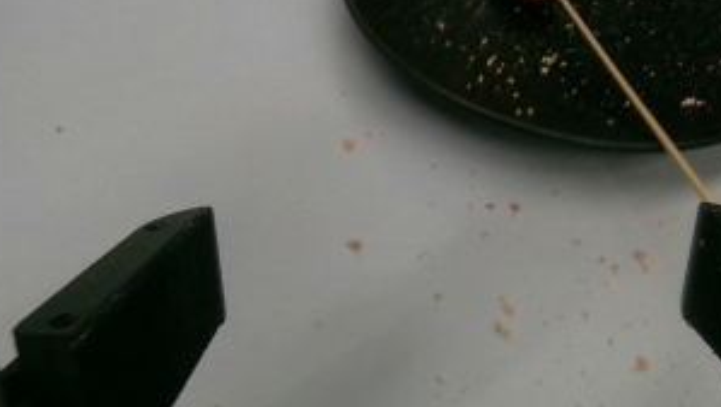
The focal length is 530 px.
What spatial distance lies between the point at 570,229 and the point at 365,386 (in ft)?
0.29

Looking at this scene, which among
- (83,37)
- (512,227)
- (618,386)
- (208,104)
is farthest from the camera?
(83,37)

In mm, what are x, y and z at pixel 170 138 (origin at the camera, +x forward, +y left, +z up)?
(200, 70, 24)

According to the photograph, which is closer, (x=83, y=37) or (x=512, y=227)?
(x=512, y=227)

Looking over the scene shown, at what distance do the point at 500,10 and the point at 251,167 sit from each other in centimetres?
12.9

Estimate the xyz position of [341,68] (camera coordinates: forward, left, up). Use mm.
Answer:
(220, 8, 57)

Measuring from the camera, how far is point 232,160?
0.19 metres

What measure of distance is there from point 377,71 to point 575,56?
0.08 meters

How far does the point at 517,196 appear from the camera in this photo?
7.27 inches

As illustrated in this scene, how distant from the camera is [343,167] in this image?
192 millimetres

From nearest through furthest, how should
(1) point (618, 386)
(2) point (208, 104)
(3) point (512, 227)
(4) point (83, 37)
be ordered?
(1) point (618, 386) → (3) point (512, 227) → (2) point (208, 104) → (4) point (83, 37)

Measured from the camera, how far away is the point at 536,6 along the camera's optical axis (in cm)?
22.9

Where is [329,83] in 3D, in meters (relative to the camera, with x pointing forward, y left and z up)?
(0.215, 0.012, 0.049)

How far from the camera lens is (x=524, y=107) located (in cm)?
18.2

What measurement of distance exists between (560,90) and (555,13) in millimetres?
54

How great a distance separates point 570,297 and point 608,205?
0.04m

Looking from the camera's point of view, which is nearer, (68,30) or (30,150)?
(30,150)

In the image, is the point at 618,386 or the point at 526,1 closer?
the point at 618,386

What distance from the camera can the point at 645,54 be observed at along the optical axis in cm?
21.2

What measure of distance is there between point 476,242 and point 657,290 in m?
0.06

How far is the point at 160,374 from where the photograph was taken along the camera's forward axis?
78 millimetres

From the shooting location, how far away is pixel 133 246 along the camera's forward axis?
8.0 cm

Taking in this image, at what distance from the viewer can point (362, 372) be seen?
0.501 feet
